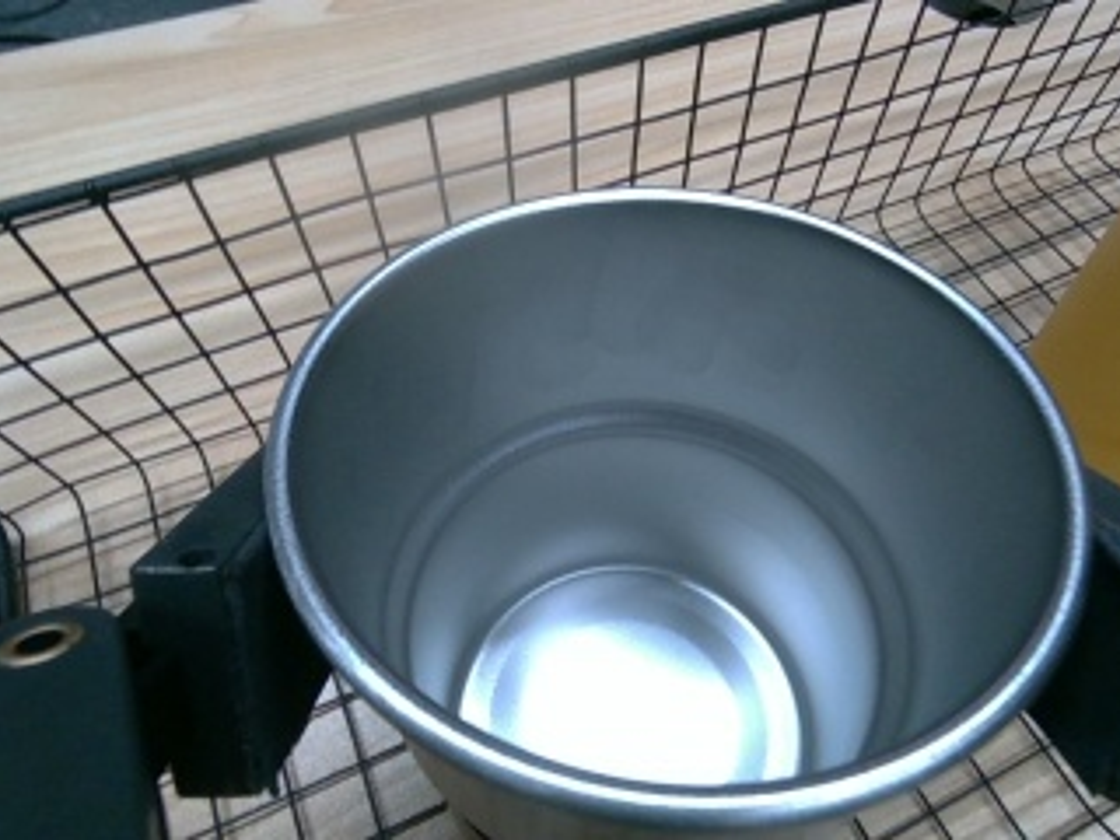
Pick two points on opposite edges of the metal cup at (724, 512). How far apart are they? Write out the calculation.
True span ≈ 6.8 cm
Opposite edges: (271, 518), (1083, 508)
Apparent span = √((1083 - 271)² + (518 - 508)²) = 812 px
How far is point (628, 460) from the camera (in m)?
0.12
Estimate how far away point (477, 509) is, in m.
0.11
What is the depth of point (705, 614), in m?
0.13
